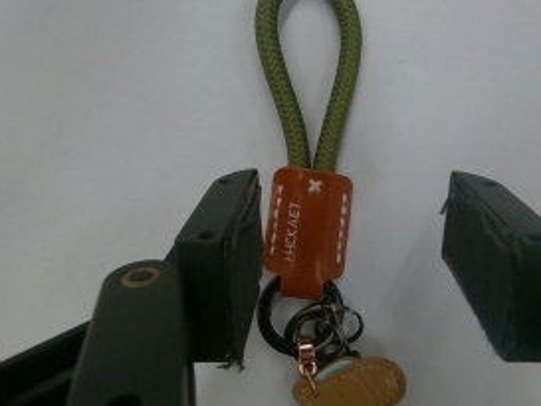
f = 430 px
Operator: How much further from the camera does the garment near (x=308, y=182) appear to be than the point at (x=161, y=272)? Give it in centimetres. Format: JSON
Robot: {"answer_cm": null}
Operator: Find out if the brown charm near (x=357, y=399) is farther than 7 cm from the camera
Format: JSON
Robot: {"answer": true}
